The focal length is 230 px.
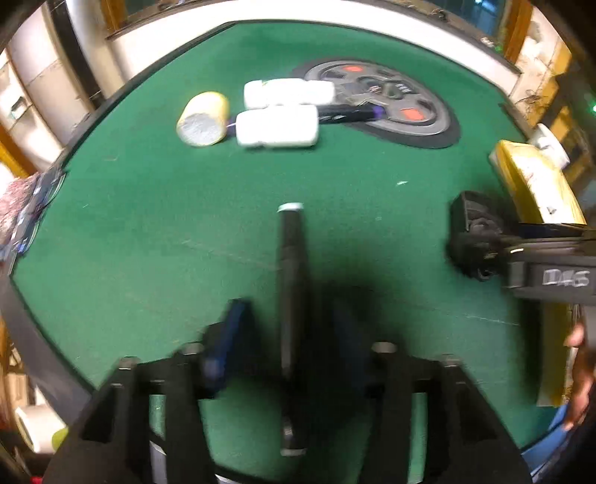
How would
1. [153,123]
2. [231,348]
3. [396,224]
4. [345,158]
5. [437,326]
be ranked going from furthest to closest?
[153,123] > [345,158] > [396,224] > [437,326] > [231,348]

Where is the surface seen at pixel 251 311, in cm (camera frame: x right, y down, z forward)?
(-2.0, 3.7, 12.5)

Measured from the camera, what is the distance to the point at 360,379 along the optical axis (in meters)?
0.067

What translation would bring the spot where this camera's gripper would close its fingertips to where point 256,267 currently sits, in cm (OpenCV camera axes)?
(-1.8, -2.2, 0.5)

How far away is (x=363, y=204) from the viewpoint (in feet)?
0.502

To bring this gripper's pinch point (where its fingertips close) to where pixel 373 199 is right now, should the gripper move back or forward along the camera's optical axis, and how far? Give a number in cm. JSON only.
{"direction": "forward", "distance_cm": 2.4}

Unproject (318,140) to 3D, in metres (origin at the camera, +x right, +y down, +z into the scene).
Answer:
(0.027, -0.089, 0.180)

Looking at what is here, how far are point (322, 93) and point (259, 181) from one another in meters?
0.106

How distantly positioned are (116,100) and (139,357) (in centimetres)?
38.9

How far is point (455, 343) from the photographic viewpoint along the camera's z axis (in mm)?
111

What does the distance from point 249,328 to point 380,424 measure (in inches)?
3.57

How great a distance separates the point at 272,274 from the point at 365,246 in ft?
0.199

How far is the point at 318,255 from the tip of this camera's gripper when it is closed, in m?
0.035

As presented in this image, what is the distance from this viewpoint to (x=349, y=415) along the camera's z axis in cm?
9.9

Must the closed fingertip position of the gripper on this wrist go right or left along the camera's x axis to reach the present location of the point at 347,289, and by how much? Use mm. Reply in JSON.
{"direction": "right", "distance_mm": 36}

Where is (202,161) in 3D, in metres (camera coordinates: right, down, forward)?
(-0.070, -0.070, 0.173)

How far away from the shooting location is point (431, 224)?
14.6 cm

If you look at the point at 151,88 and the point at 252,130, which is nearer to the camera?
the point at 252,130

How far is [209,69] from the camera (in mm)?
261

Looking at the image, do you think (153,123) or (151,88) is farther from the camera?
(151,88)

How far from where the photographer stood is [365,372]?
6.6cm

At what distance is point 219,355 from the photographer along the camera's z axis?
0.241 ft

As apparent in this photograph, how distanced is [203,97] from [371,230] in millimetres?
170

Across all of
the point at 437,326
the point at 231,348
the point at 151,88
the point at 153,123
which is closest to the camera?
the point at 231,348

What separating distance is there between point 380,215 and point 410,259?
1.45 inches

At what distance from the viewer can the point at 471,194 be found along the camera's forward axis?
0.127 meters

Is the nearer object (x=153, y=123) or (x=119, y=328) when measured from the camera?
(x=119, y=328)
